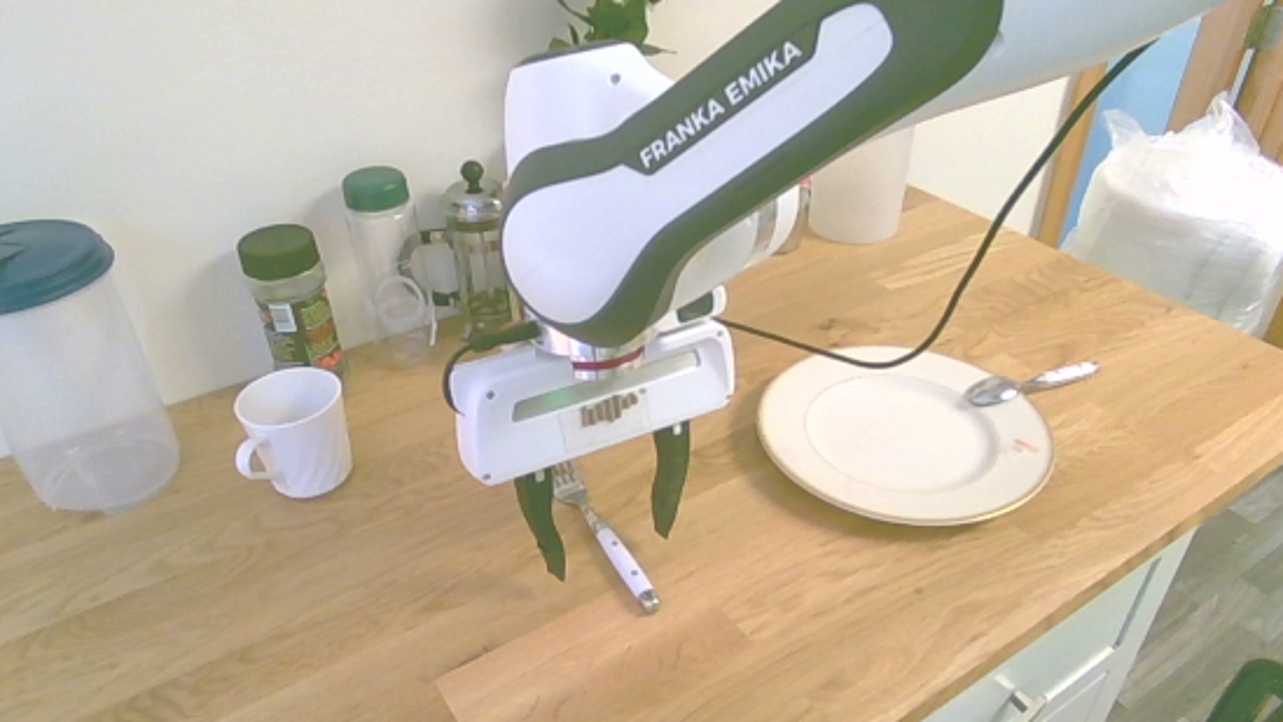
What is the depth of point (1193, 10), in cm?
32.5
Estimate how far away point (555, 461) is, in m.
0.615
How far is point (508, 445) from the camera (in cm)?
58.3
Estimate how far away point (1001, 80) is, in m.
0.338
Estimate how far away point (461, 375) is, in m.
0.564
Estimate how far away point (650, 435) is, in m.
0.668
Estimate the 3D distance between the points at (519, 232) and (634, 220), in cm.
6.1
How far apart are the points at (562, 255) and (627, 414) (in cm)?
22.1
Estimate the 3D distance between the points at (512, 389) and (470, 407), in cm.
2.8
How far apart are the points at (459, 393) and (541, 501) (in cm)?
10.0
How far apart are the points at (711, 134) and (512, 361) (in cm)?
24.9
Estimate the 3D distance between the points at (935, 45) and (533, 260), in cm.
19.4
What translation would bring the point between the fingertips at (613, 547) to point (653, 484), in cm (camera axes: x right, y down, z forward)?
3.0, -4.7, 0.3
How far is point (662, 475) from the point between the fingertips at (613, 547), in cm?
6.8
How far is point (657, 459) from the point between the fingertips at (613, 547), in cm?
7.7
